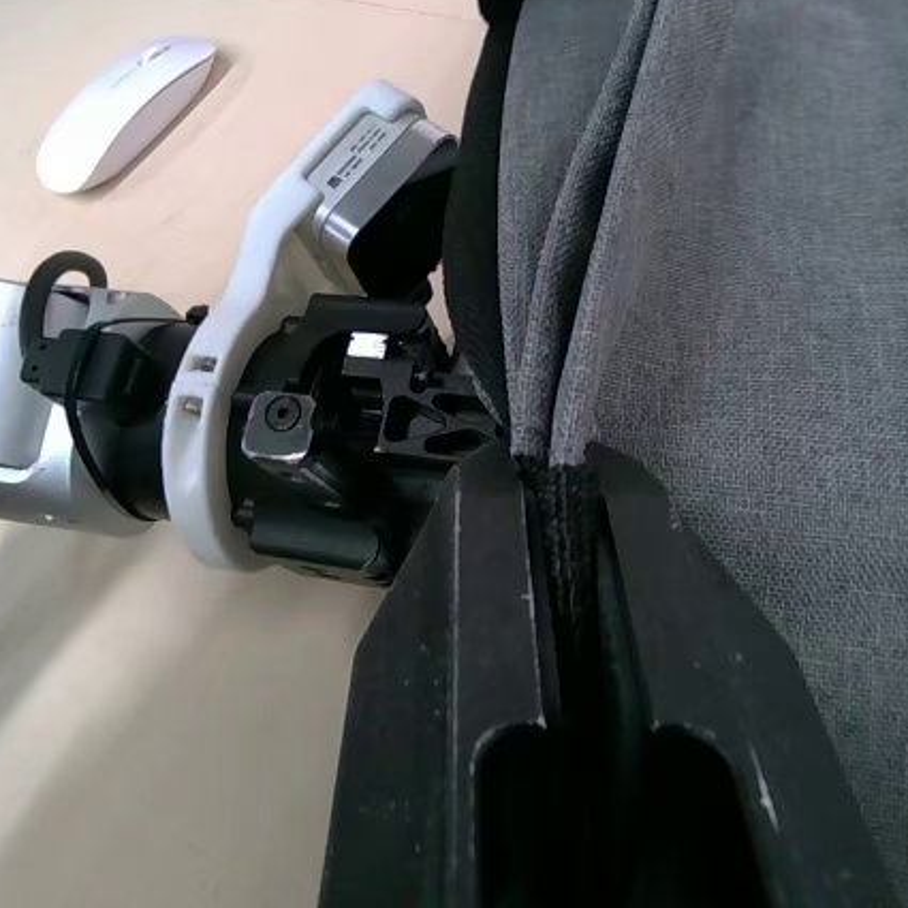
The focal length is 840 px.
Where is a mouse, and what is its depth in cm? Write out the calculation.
Position in the image: (142, 95)
Edge pixels: (46, 187), (194, 39)
Size in pixels = √((194 − 46)² + (187 − 39)²) = 209 px
True size ≈ 10.7 cm
Depth = focal length × true size / size in pixels = 840 × 10.7 / 209 = 43.0 cm
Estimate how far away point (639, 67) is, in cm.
10.5
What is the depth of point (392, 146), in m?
0.192
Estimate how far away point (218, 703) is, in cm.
23.0
